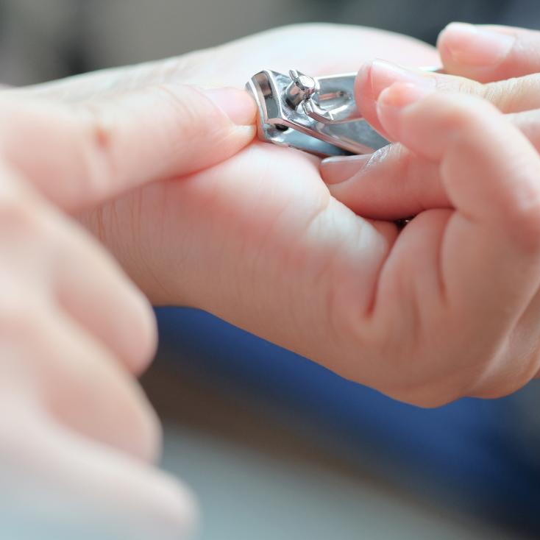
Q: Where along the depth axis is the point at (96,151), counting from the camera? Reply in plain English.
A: Maybe 6.9 inches.
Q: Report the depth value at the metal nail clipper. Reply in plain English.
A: Somewhere near 8.8 inches.
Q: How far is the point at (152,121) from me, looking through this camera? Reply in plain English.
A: 7.4 inches from the camera.
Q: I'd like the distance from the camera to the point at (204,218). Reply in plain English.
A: Estimated at 8.2 inches.
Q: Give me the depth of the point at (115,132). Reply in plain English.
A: Somewhere near 7.0 inches.
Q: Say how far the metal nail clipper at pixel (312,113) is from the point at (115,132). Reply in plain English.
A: Around 2.1 inches, point to point.
